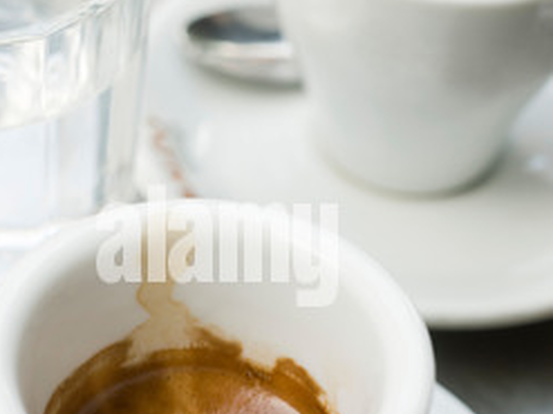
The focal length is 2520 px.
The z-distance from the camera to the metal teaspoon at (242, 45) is 50.6cm.
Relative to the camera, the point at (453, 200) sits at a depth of 48.7cm.
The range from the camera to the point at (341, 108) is 47.7cm.
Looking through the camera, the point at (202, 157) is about 48.5cm away.
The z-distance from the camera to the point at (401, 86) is 46.0cm.
